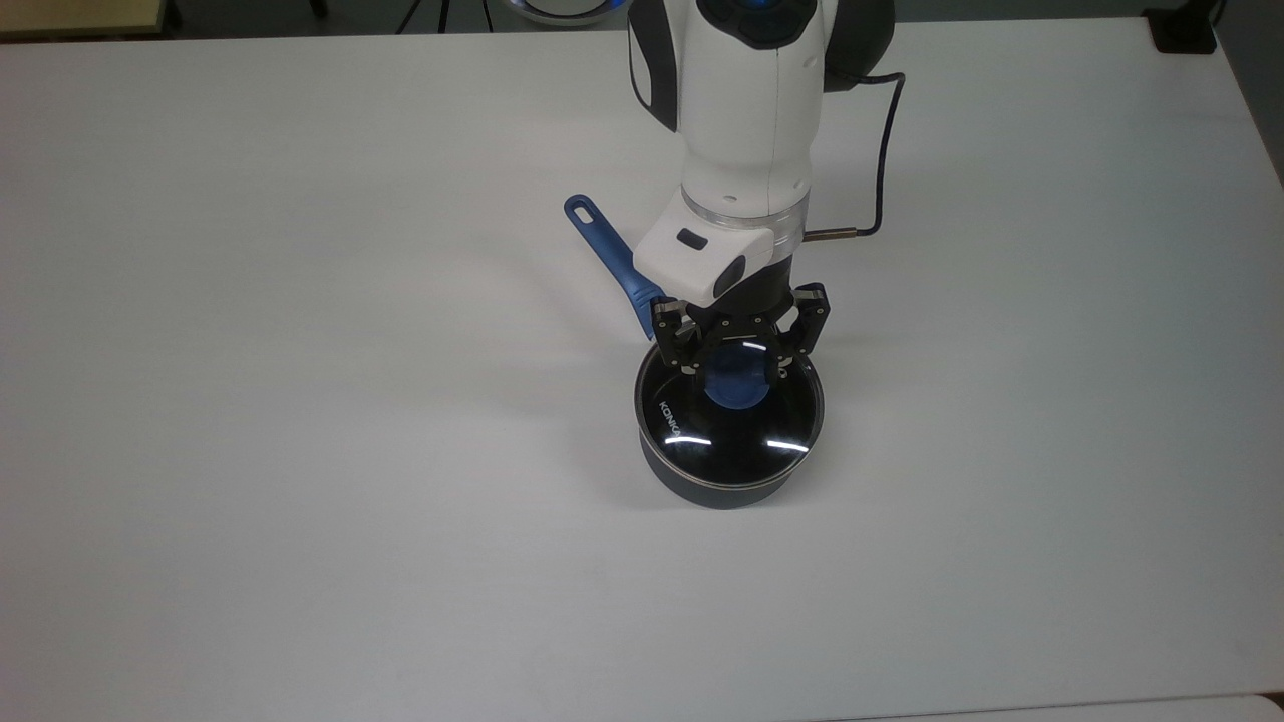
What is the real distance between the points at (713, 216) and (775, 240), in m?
0.046
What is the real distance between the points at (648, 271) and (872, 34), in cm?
21.4
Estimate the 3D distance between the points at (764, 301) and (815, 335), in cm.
8.7
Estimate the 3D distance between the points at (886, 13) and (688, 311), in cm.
24.9
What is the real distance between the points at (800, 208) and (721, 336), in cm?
14.5
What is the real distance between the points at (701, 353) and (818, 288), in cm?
10.5
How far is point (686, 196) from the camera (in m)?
0.593
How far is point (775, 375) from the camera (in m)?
0.754
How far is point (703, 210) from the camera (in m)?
0.582
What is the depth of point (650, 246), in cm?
59.2
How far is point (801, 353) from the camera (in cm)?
72.9
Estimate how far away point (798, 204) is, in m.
0.582
